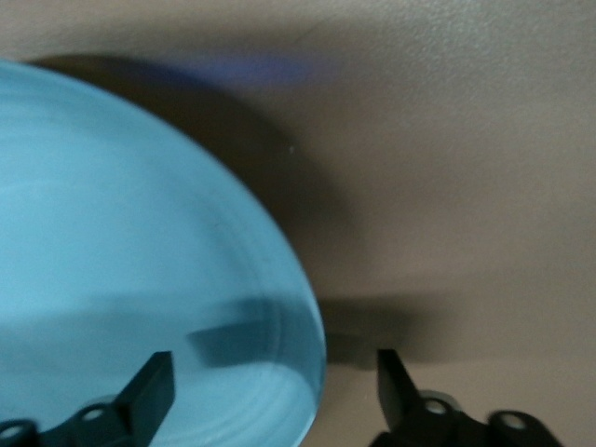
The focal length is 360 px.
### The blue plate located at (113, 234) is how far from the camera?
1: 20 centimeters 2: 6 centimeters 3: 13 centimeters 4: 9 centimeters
3

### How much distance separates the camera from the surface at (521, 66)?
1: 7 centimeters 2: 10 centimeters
2

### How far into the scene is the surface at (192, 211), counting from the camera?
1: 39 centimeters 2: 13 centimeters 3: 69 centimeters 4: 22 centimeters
2

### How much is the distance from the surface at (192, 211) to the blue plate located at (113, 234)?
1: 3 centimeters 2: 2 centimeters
1

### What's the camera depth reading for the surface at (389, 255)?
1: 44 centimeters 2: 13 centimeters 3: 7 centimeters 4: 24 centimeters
2

